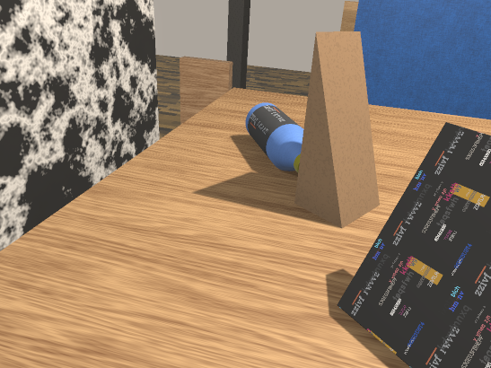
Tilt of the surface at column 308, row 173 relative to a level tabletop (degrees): 90 deg
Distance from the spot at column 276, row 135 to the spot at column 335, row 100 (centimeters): 13 cm
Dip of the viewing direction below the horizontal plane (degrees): 27 deg
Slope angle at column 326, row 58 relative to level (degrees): 71 deg
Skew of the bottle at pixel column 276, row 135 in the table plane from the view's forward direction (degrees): 17 deg
